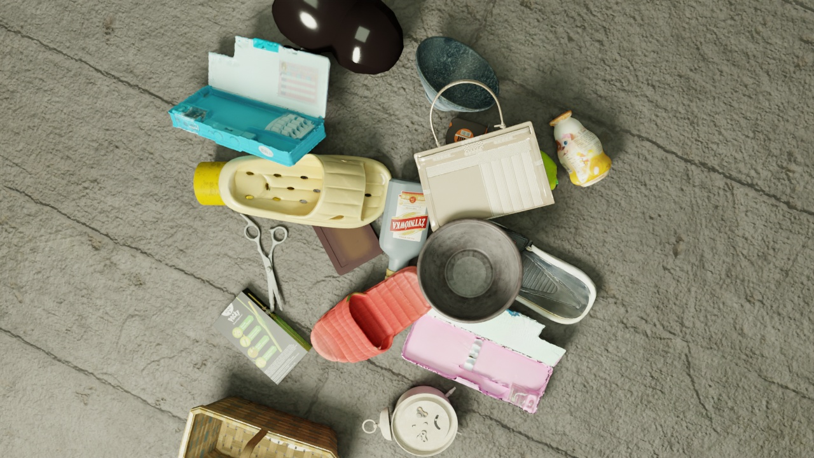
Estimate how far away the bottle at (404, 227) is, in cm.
90.3
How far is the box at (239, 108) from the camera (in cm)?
86.7
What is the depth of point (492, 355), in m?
0.881
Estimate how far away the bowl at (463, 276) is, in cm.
83.2
